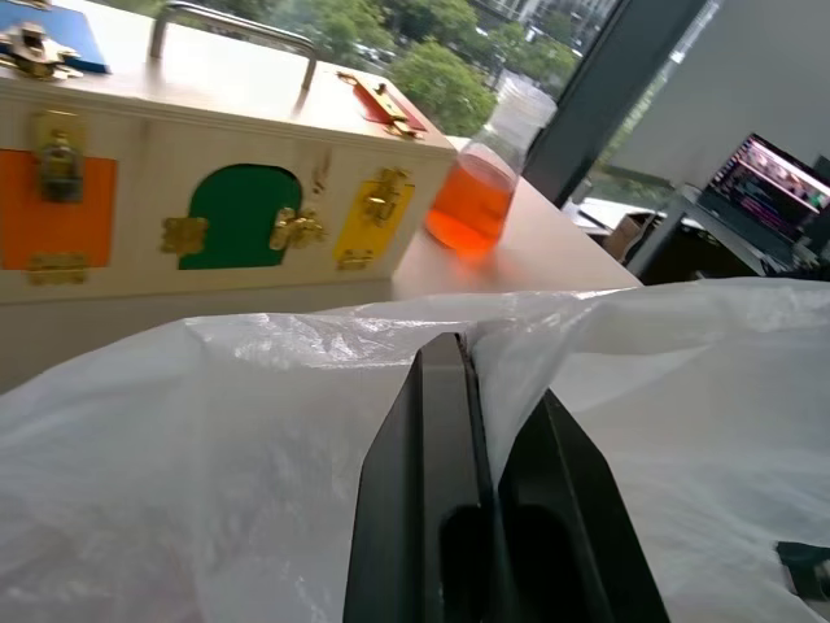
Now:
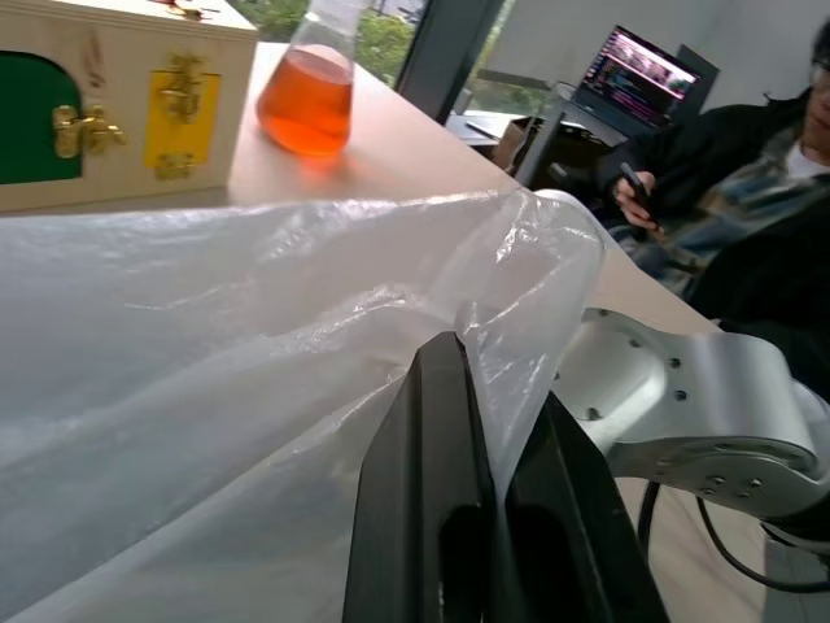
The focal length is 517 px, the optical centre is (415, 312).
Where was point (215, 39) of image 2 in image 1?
[421, 157]
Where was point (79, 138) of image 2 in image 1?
[289, 234]
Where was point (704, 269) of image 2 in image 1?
out of view
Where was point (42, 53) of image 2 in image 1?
[285, 166]
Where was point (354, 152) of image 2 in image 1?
[503, 250]
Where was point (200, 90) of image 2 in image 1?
[397, 199]
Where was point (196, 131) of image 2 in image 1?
[381, 231]
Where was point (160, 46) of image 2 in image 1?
[376, 161]
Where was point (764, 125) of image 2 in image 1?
out of view
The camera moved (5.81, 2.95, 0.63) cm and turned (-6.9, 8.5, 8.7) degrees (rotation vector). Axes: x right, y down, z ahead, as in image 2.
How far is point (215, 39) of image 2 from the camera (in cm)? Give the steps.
In image 1: (421, 157)
Lens distortion: small
Without the rotation = (421, 157) rotated by (6.9, -8.5, -8.7) degrees = (313, 91)
Disparity in x = 313 - 215 = 98 px
Pixels from centre = 313 - 415 = -102 px
Depth = (focal length * move right - pixels from centre * move ahead) / disparity = (517 * 5.81 - (-102) * 0.63) / 98 = (3003.77 - (-64.26)) / 98 = 3068.03 / 98 = 31.3 cm
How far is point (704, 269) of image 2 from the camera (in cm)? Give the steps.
In image 1: out of view, so can't triangulate
Depth ≈ 100.9 cm
